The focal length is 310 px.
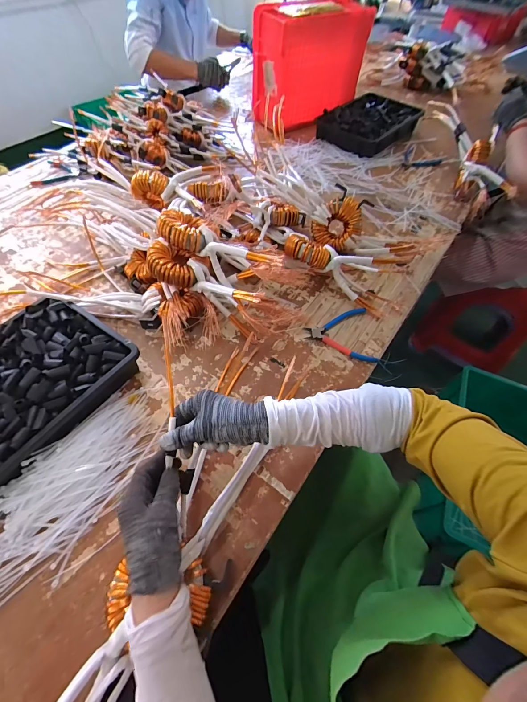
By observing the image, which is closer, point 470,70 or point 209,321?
point 209,321

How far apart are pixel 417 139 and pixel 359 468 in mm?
1158

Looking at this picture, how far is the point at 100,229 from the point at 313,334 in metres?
0.529

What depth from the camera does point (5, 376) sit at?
472mm

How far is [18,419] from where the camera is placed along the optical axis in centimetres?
44.0

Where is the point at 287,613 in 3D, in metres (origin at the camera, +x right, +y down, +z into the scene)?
(0.039, 0.425, 0.496)

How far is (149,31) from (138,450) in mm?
1485

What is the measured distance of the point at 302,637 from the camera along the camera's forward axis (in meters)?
0.461

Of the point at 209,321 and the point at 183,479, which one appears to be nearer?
the point at 183,479

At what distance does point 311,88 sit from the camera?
1044 mm

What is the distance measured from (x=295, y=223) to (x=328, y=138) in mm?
536

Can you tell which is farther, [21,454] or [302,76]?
[302,76]

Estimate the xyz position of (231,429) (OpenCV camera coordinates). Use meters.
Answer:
(-0.038, 0.093, 0.362)

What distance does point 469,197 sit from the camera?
2.589ft

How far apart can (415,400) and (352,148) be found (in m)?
0.960

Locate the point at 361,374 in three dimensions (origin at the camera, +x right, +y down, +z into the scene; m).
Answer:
(0.181, 0.044, 0.566)

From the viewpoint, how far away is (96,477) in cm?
45.6

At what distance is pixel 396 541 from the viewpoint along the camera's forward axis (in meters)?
0.506

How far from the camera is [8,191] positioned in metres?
0.893

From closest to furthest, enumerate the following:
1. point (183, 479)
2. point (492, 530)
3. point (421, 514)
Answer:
point (492, 530)
point (183, 479)
point (421, 514)

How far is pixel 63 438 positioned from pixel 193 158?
0.919m

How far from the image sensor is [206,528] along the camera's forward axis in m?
0.398

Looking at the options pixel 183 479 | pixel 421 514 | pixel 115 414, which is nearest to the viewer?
pixel 183 479
